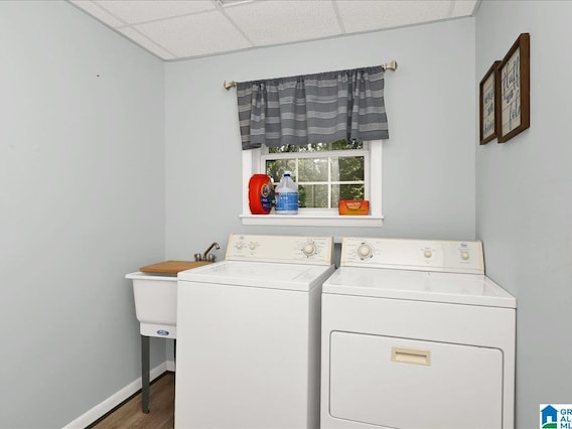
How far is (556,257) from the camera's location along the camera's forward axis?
1.04 metres

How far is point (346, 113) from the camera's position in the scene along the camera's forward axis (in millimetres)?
2313

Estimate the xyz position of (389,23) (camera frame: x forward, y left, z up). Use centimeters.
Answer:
(220, -63, 116)

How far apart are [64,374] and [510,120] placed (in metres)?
2.47

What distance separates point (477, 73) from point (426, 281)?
1.27m

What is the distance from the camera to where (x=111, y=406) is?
222 cm

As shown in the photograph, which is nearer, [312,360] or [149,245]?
[312,360]

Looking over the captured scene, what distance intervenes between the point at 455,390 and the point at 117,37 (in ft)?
8.80

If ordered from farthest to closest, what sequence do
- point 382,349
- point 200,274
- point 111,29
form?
point 111,29 → point 200,274 → point 382,349

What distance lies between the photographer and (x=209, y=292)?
5.82 ft

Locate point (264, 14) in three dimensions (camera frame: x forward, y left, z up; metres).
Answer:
(2.08, 0.13, 1.16)

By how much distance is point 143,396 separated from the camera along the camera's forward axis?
7.26 ft

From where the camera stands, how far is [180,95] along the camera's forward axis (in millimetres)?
2737

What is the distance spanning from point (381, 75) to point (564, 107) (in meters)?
1.39

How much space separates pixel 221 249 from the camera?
8.72ft

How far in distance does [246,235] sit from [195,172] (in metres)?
0.69

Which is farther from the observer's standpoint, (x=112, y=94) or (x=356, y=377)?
(x=112, y=94)

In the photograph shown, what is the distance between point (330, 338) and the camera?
1.62 metres

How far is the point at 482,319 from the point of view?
142 centimetres

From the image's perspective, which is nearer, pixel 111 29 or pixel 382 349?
pixel 382 349

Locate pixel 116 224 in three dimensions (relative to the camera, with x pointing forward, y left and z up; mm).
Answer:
(2280, 1084, -61)

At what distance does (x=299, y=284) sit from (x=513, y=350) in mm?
870

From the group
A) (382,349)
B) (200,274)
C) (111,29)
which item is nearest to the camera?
(382,349)
